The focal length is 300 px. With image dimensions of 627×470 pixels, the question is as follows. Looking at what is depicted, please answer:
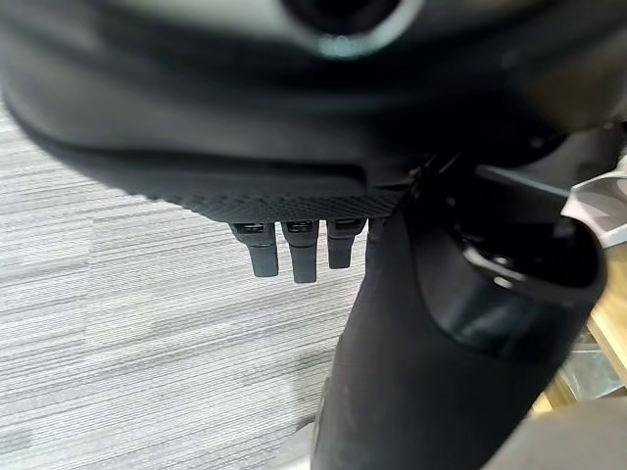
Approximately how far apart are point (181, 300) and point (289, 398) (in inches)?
10.01

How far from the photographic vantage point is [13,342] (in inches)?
18.55

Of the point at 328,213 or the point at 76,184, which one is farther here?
the point at 76,184

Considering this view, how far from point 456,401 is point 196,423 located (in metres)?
0.510

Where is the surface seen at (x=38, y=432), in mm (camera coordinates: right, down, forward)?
(-416, 263, 420)

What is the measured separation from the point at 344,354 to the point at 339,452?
0.090 feet

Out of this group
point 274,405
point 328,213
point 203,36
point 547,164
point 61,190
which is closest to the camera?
point 203,36

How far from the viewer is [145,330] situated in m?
0.506

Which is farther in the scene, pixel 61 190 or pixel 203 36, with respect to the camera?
pixel 61 190

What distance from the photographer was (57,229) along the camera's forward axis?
558mm

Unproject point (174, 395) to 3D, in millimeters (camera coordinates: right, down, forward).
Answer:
(-239, 228, 466)

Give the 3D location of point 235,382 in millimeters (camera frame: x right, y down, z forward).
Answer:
(-149, 216, 483)

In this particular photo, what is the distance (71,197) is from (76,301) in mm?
222

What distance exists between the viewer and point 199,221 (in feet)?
1.965

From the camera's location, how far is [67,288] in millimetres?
517

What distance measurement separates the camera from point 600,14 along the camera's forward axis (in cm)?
4.2

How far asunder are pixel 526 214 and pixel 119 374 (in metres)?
0.593

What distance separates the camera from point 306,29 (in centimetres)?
4.1

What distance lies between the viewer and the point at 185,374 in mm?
482

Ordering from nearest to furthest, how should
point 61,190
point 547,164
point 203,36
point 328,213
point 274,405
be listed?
point 203,36
point 547,164
point 328,213
point 274,405
point 61,190

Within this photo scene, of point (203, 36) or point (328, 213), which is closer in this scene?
point (203, 36)

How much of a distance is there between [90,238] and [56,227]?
0.069m

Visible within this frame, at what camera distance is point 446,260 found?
2.16 inches
